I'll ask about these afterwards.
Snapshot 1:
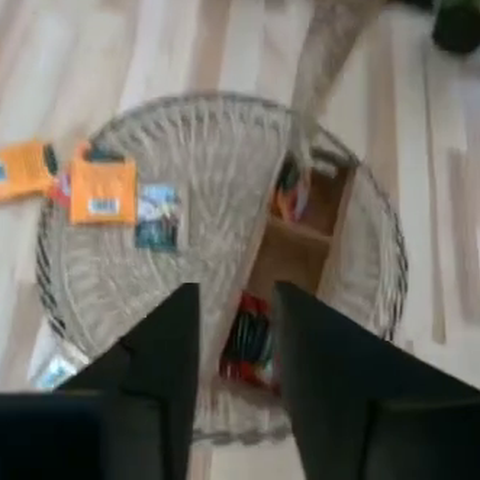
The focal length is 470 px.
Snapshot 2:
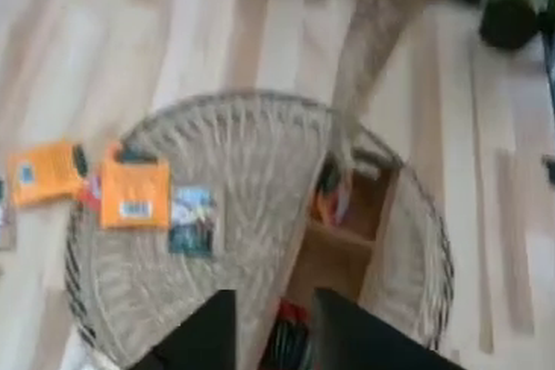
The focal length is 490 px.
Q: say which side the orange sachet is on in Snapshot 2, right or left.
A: Left.
